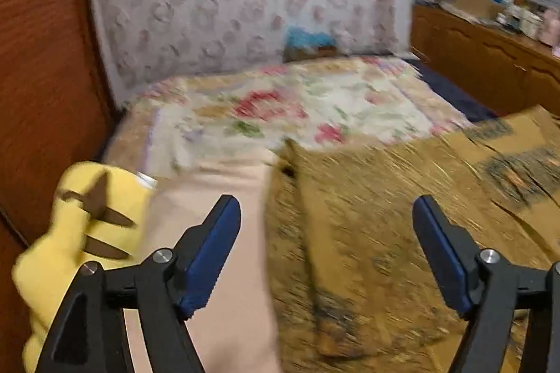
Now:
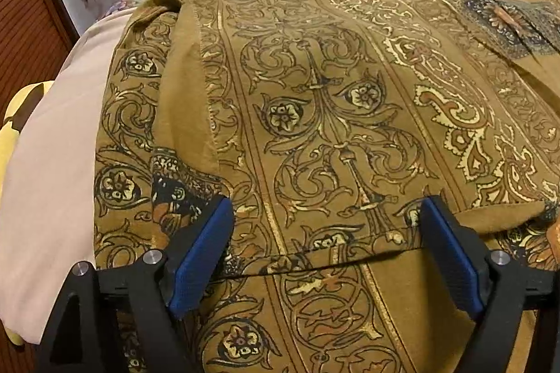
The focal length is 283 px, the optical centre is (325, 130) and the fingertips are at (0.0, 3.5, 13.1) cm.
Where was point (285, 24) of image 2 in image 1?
[375, 196]
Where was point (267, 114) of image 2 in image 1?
[376, 264]
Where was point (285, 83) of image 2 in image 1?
[385, 243]
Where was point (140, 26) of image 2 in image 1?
[278, 194]
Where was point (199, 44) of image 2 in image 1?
[328, 216]
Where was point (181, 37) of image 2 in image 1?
[315, 211]
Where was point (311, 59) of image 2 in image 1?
[398, 227]
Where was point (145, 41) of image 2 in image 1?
[283, 208]
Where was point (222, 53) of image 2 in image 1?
[344, 224]
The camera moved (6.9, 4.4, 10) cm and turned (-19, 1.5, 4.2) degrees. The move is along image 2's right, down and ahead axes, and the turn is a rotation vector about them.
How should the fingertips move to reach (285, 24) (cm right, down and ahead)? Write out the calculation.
In image 1: (375, 196)
Lens distortion: small
With the camera's turn undone = (375, 196) rotated by (19, -1.5, -4.2) degrees = (368, 97)
Parallax in x = 368 - 285 = 83 px
Pixels from centre = 368 - 325 = 43 px
Depth = (focal length * move right - pixels from centre * move ahead) / parallax = (283 * 6.9 - 43 * 10) / 83 = (1952.7 - 430) / 83 = 1522.7 / 83 = 18.3 cm
Right of the camera ~ -2.8 cm
Down from the camera ~ -7.2 cm
Offset = (right, down, depth) - fingertips = (-2.8, -7.2, 18.3) - (0.0, 3.5, 13.1) = (-2.8, -10.7, 5.2) cm
Is that point where the fingertips would close? no
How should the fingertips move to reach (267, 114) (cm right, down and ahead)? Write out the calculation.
In image 1: (376, 264)
Lens distortion: too large to triangulate
Depth by eye ~ 13.9 cm
Right of the camera = (x - centre x) * depth / focal length = (267 - 325) * 13.9 / 283 = -2.8 cm
Down from the camera = (y - centre y) * depth / focal length = (114 - 130) * 13.9 / 283 = -0.8 cm
Offset = (right, down, depth) - fingertips = (-2.8, -0.8, 13.9) - (0.0, 3.5, 13.1) = (-2.8, -4.3, 0.8) cm
Is that point where the fingertips would close? no
